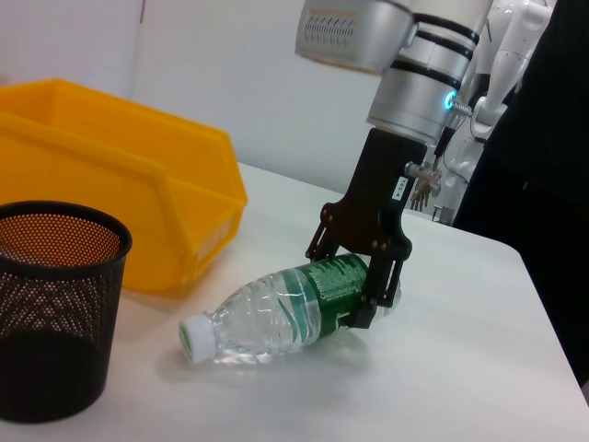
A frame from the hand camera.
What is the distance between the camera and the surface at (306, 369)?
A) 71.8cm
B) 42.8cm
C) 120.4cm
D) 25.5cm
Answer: B
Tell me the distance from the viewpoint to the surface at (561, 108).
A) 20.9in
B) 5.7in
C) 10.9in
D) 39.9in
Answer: D
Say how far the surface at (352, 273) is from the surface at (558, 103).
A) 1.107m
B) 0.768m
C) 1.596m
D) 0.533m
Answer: B
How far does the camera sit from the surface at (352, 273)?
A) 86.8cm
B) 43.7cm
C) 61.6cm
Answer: B
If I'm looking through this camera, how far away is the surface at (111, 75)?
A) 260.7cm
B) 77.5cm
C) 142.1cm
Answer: B
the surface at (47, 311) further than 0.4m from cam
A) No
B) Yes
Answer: A
